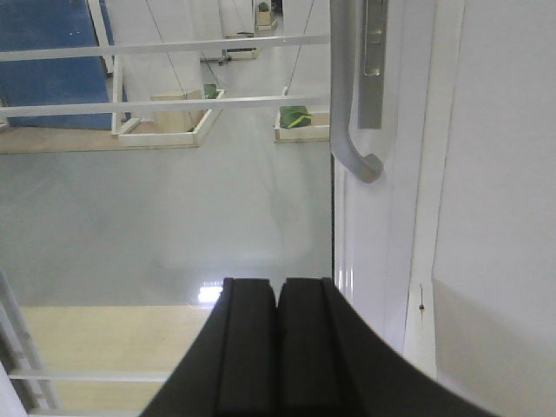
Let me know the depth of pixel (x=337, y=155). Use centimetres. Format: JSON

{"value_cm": 49.3}

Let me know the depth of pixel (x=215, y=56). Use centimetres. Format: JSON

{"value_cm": 49.6}

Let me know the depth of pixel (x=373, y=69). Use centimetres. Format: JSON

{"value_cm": 46.7}

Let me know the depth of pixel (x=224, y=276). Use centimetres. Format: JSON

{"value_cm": 65.6}

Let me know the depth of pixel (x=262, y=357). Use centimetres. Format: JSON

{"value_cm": 8.2}

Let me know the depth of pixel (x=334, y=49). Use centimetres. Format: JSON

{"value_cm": 44.6}

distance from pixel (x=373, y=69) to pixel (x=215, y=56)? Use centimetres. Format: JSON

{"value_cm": 17.9}

